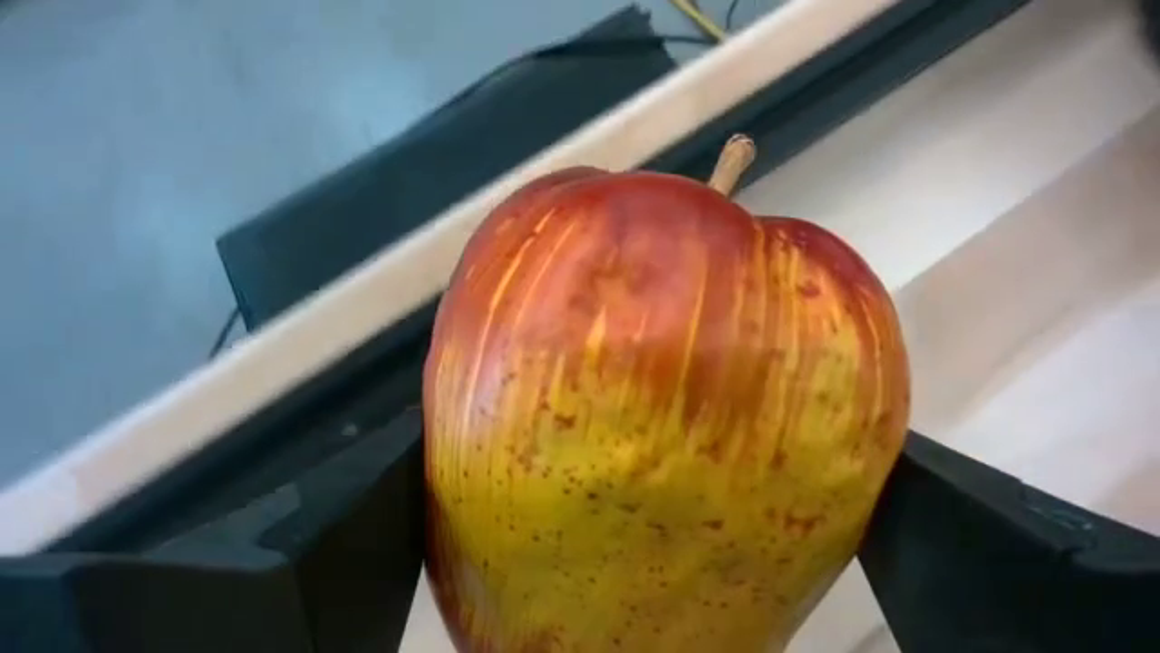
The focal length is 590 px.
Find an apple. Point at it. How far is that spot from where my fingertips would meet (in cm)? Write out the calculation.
Where the fingertips would meet: pixel (639, 435), depth ≈ 11.0 cm
Apple: pixel (662, 409), depth ≈ 6.7 cm
Ahead = object depth - fingertip depth = 6.7 - 11.0 = -4.3 cm
Right of the fingertips ≈ -0.1 cm
Down from the fingertips ≈ -1.0 cm
Straight-line distance = √(ahead² + right² + down²) = √((-4.3)² + (-0.1)² + (-1.0)²) = 4.4 cm
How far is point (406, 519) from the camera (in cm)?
8.7
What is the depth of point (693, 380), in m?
0.07
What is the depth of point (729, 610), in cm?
7.7
